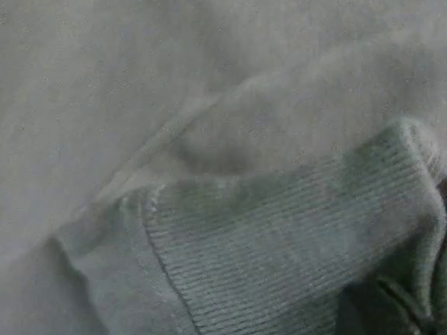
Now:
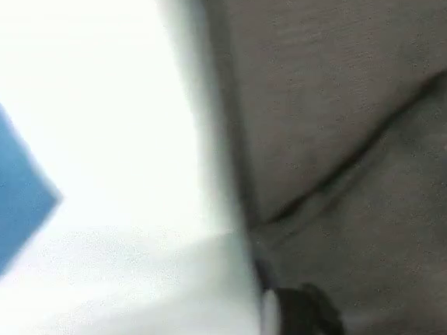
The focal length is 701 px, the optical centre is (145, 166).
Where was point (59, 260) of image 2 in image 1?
out of view
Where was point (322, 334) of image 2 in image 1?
on the gripper
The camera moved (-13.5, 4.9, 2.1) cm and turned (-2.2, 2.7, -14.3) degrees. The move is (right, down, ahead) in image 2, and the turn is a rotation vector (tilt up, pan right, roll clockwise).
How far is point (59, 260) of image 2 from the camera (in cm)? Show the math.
Same point in image 1: out of view, so can't triangulate
Depth by eye ≈ 17.3 cm
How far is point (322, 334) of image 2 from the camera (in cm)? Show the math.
Same point in image 1: it moves with the camera, so can't triangulate
Depth by eye ≈ 9.8 cm
